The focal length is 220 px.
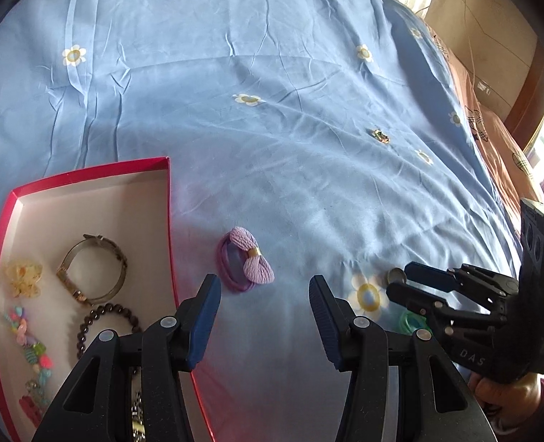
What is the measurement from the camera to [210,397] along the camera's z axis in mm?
106

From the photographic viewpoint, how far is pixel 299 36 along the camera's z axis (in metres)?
0.332

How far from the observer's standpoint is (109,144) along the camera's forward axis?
213mm

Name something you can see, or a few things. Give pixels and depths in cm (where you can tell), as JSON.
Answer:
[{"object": "red box", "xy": [165, 218]}, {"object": "metal watch", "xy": [92, 271], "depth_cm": 13.2}, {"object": "blue bedsheet", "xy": [275, 132], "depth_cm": 26.5}]

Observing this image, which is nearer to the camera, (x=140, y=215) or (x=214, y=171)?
(x=140, y=215)

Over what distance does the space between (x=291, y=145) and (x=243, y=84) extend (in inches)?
6.97

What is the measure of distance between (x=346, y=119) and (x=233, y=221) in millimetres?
276

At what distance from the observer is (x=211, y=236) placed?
0.180 metres

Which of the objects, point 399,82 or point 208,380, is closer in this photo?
point 208,380

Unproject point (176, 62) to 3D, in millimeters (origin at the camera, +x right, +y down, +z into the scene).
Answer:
(-159, -271, 279)

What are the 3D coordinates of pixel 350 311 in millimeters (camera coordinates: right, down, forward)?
(33, 38, 84)

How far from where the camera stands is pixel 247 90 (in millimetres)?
316

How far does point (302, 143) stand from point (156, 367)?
10.02 inches

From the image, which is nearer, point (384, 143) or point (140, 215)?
point (140, 215)

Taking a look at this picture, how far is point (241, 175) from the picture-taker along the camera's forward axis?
220mm

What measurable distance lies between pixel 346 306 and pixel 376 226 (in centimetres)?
15.4

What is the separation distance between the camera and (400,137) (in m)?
0.363

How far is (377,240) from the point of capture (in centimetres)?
20.7
